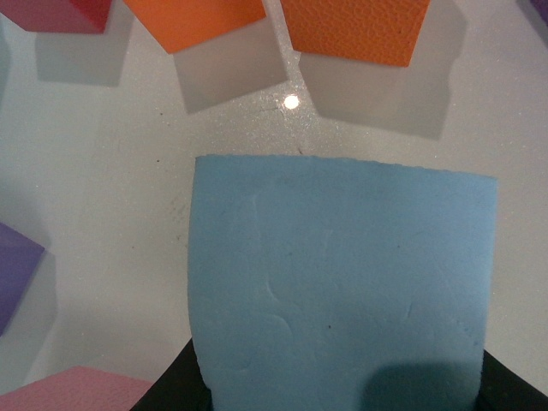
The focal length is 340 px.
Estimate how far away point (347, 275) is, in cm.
6.1
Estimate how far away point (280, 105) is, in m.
0.18
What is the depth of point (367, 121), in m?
0.17
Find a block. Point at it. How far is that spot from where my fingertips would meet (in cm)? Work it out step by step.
Where the fingertips would meet: at (301, 286), depth ≈ 10.0 cm
Block: at (339, 271), depth ≈ 6.1 cm
Forward = object depth − fingertip depth = 6.1 − 10.0 = -3.9 cm
Right of the fingertips ≈ 0.4 cm
Down from the fingertips ≈ -1.1 cm
Total distance = √(forward² + right² + down²) = √((-3.9)² + 0.4² + (-1.1)²) = 4.1 cm
